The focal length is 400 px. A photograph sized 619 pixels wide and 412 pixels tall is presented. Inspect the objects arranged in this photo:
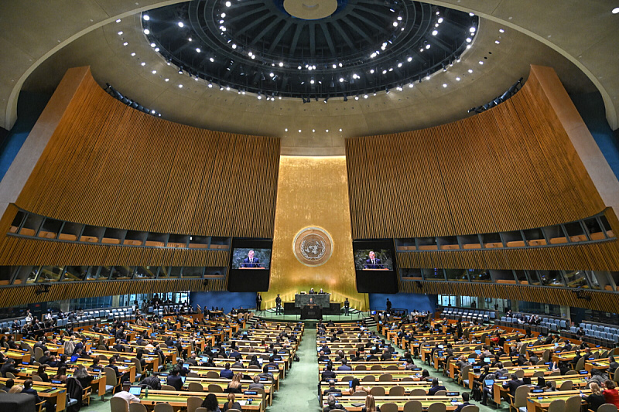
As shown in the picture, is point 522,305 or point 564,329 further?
point 522,305

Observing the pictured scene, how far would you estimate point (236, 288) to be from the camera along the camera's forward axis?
2391 cm

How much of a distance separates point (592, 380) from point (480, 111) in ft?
48.6

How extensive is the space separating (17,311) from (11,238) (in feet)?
20.7

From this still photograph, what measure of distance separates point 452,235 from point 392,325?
19.2ft

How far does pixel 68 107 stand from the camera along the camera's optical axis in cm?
1503

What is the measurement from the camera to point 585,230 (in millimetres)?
15062

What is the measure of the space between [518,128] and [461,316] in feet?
37.0

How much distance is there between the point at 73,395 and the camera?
8.43m

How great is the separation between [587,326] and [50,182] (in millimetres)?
22776

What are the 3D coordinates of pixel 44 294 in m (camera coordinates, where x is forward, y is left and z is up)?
(16.69, 10.93, -3.67)

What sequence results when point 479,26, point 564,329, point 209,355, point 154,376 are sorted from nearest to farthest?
point 154,376 → point 209,355 → point 479,26 → point 564,329

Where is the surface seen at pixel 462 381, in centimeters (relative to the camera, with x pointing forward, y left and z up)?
(1109, -419, -481)

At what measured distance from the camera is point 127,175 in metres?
19.5

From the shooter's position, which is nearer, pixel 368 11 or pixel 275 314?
pixel 368 11

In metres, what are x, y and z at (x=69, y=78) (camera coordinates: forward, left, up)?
(15.52, 9.22, 4.90)

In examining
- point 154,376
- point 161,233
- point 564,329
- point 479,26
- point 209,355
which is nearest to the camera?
point 154,376

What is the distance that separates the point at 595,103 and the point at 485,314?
12.4 meters

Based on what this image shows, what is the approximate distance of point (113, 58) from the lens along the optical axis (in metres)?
16.7

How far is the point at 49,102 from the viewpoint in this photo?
49.9ft

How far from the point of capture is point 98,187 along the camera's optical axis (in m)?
18.0

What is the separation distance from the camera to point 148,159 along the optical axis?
806 inches

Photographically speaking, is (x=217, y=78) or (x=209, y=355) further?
(x=217, y=78)
